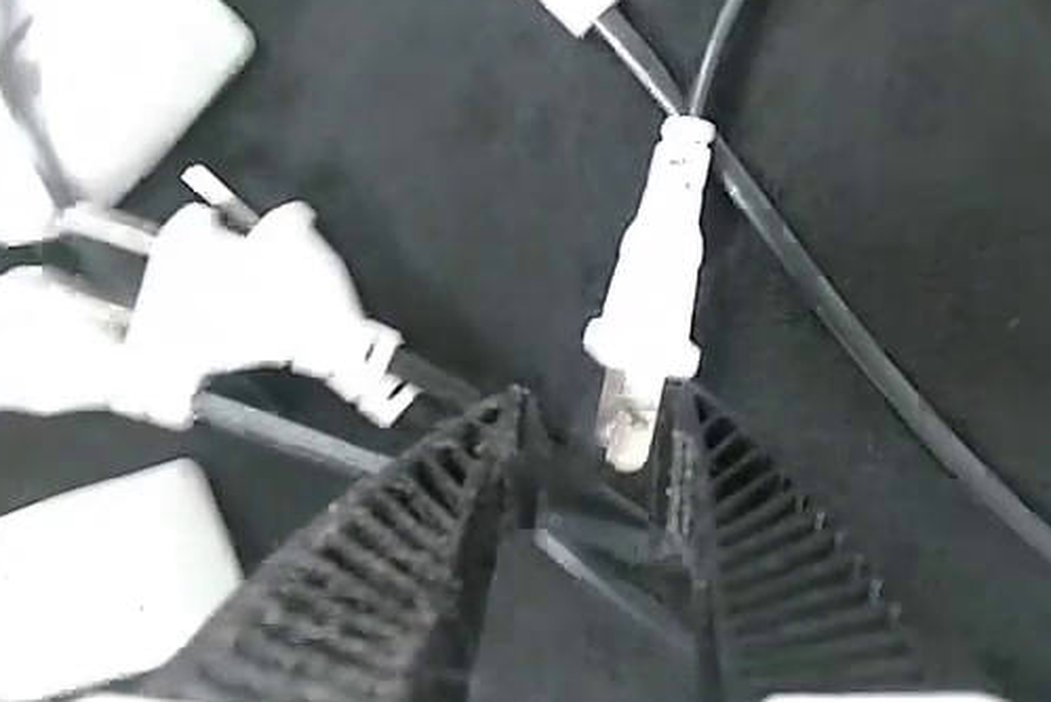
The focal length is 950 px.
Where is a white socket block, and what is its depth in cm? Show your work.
Position in the image: (74, 593)
Edge pixels: (55, 498), (108, 680)
Apparent size = sqrt((108 - 55)**2 + (680 - 498)**2) = 190 px
Real size ~ 3.4 cm
Depth = focal length * real size / apparent size = 950 * 3.4 / 190 = 17.0 cm
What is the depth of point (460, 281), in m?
0.167
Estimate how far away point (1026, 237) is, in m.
0.153
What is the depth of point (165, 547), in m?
0.162
